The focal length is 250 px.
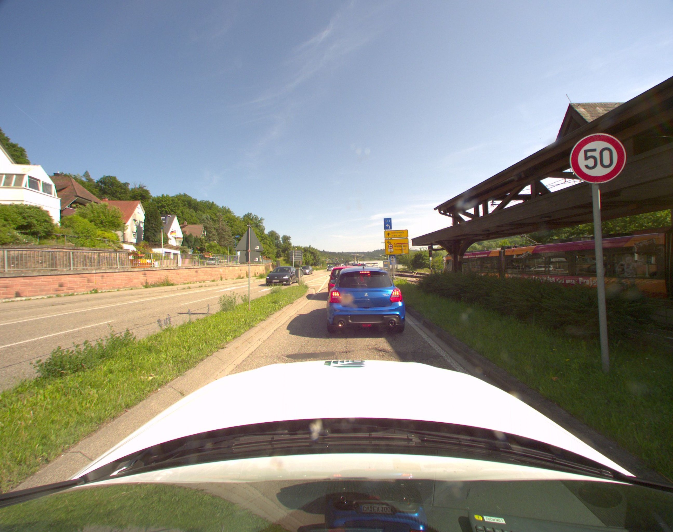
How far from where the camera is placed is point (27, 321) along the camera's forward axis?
300 inches

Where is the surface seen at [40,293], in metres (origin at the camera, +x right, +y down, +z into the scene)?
(-14.35, 1.38, 12.03)

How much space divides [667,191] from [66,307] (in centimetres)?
1808

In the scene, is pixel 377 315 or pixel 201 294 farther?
pixel 201 294

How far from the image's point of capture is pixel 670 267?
1095 centimetres

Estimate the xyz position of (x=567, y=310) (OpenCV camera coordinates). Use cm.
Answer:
(387, 78, 431)

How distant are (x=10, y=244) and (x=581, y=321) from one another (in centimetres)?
2750

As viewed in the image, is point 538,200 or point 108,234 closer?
point 538,200

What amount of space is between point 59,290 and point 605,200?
21167 millimetres

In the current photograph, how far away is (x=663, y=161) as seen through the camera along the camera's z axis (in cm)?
350

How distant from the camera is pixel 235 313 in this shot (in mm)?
7224

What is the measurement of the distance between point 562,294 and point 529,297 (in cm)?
86

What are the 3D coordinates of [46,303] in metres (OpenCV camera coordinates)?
(-11.99, 1.58, 10.25)

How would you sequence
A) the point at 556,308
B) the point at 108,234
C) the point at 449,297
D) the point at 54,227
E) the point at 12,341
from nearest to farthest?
the point at 556,308 < the point at 12,341 < the point at 449,297 < the point at 54,227 < the point at 108,234

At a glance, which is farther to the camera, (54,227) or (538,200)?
(54,227)

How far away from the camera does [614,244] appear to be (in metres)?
13.1

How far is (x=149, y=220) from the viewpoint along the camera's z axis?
5124 centimetres

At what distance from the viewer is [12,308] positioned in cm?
918

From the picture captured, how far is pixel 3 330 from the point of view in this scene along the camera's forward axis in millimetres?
6478

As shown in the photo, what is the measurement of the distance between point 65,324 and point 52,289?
27.9 ft

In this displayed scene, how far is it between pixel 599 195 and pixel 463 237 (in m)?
7.13

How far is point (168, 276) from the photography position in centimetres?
1910

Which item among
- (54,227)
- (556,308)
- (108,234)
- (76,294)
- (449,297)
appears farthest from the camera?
(108,234)
